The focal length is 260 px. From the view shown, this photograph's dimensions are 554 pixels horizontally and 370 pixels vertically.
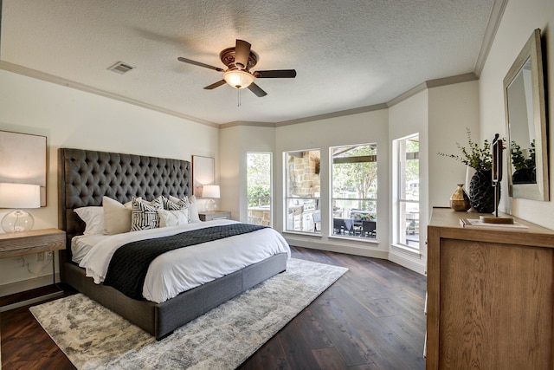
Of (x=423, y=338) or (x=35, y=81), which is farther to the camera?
(x=35, y=81)

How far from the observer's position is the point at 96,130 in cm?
385

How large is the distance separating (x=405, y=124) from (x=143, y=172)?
4380mm

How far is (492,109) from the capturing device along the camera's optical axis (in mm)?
2576

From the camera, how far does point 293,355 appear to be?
6.81 ft

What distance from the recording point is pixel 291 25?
7.72 feet

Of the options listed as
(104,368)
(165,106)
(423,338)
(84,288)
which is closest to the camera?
(104,368)

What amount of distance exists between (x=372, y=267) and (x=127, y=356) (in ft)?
11.4

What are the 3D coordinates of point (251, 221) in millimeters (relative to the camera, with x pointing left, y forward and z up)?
(577, 5820, -821)

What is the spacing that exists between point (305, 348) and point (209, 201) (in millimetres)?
4004

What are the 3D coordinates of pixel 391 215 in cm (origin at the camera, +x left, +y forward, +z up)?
(-200, 450, -53)

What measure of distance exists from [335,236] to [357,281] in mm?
1671

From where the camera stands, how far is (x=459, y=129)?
345 centimetres

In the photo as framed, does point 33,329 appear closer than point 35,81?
Yes

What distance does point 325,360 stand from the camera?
2.03 m

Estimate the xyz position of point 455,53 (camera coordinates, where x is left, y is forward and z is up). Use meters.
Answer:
(-1.98, 2.86, 1.46)

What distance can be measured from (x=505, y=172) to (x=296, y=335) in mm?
2212

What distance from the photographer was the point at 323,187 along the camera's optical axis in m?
5.30

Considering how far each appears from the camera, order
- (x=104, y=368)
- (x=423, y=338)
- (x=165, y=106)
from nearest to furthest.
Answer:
(x=104, y=368) < (x=423, y=338) < (x=165, y=106)

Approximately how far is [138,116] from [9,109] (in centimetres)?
158

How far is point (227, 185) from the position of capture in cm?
577

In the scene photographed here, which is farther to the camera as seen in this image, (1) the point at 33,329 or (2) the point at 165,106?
(2) the point at 165,106

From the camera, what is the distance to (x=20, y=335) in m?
2.31
